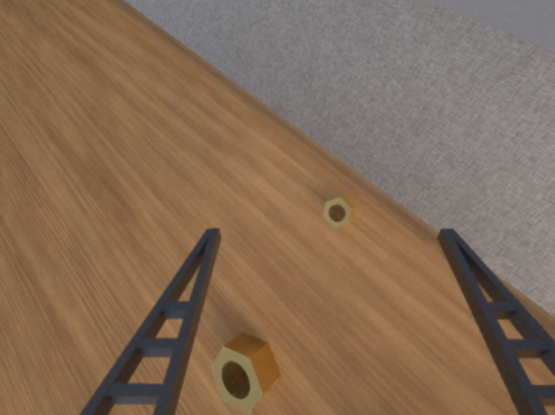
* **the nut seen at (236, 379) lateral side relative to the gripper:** left
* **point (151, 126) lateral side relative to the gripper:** left
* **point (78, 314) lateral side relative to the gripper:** left
